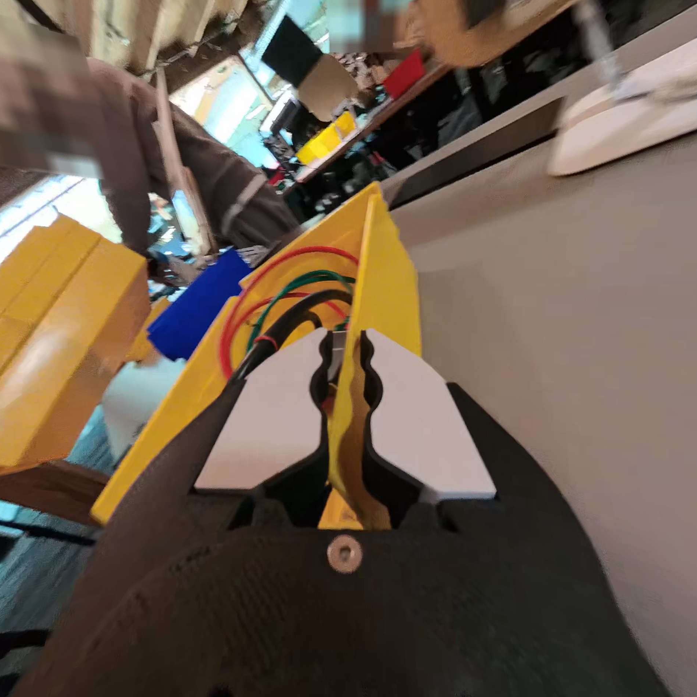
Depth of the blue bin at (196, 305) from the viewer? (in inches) Roughly 25.9 inches.
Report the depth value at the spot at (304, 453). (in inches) The spot at (304, 453) sits about 2.8 inches away.
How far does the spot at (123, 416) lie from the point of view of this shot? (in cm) Looks like 77.3 centimetres.
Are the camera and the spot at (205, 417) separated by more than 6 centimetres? yes
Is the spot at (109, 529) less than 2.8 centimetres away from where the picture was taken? no
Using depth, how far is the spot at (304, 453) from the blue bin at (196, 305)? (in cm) Somewhere around 68.0 centimetres.
